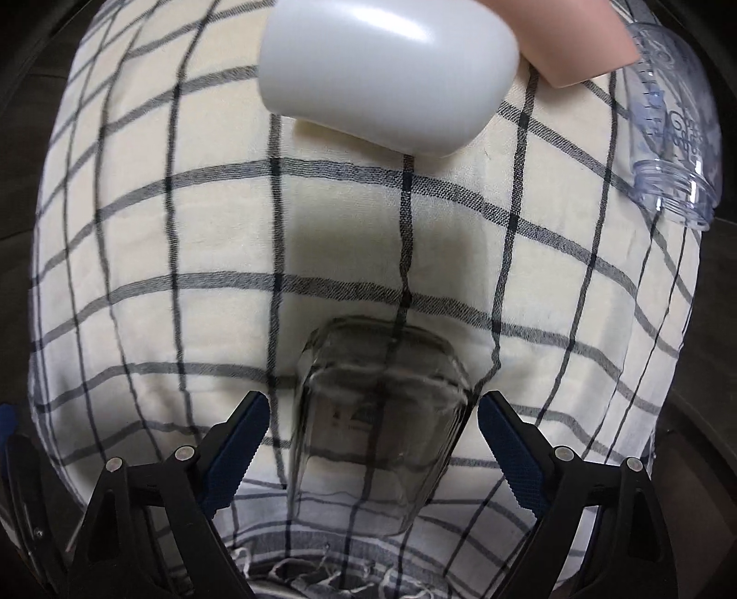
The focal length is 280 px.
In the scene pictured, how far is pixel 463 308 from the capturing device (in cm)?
13.1

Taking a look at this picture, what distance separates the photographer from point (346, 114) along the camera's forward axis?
6.5 cm

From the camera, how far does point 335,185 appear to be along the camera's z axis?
110 mm

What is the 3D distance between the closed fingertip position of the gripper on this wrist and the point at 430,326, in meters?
0.04

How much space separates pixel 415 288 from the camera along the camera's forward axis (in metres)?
0.13

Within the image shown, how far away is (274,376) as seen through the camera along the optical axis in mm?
142

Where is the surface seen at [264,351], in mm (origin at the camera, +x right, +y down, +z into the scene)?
(-55, 18, 137)

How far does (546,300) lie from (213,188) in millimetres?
175

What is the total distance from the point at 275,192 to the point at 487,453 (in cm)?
20.1

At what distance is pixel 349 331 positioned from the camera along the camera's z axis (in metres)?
0.12

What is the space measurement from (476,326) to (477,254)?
0.118 ft

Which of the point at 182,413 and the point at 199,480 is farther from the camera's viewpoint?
the point at 182,413

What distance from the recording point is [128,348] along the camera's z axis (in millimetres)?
135

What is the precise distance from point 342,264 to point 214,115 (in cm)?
9.9

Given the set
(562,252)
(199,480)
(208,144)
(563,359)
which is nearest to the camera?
(199,480)

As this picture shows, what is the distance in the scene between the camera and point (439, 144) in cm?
7.2

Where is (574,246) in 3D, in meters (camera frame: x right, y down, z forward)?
(0.108, -0.038, 0.120)

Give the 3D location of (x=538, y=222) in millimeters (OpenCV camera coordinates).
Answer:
(81, -46, 117)

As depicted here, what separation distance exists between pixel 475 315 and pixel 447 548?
0.818ft

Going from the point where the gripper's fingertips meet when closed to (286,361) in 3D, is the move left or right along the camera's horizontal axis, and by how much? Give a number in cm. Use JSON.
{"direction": "left", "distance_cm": 4.5}

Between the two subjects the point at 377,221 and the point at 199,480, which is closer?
the point at 199,480

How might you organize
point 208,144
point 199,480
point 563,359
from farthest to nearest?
point 563,359, point 208,144, point 199,480

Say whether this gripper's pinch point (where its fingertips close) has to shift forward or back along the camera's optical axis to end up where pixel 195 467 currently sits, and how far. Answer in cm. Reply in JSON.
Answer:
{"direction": "back", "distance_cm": 6.7}

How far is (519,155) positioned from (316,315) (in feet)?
0.41

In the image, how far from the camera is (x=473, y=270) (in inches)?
4.91

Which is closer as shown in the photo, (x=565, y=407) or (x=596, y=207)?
(x=596, y=207)

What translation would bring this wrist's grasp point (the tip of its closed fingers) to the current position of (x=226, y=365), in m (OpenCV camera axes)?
(-0.081, -0.010, 0.010)
